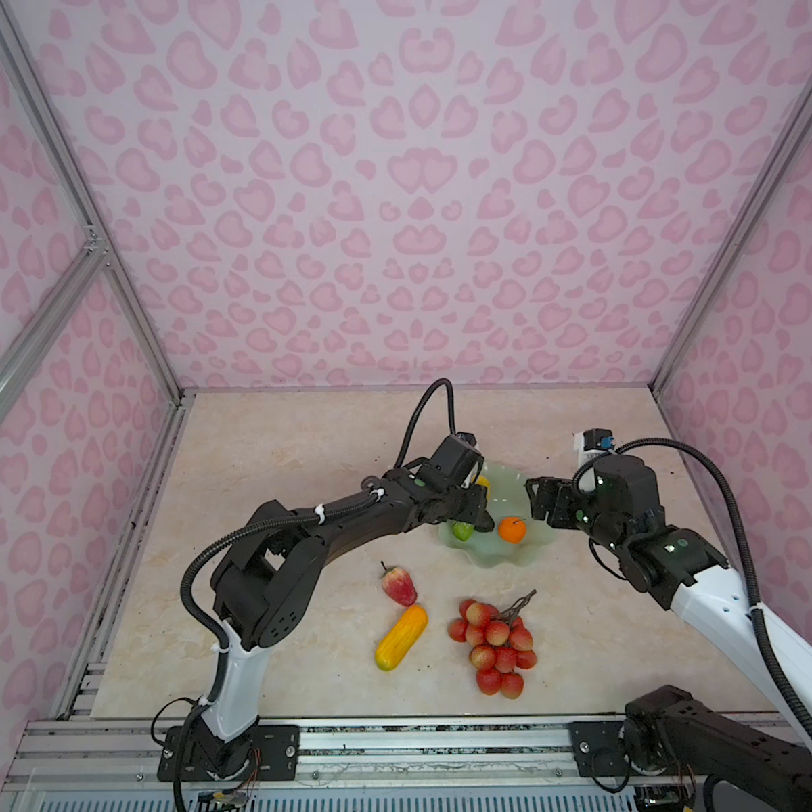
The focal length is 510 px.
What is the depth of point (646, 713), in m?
0.650
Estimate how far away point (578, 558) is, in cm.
94.9
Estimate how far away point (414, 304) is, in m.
1.095
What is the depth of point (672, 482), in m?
1.061
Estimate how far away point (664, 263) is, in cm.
102.6
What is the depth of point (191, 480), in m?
1.078
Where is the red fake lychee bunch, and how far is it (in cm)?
(501, 646), 79.6 cm
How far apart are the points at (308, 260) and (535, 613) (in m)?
0.792
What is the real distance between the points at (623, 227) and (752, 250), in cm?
24.1
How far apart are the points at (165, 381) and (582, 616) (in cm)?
103.9
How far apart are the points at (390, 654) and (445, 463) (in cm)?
33.1
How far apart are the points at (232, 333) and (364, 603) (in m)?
0.656
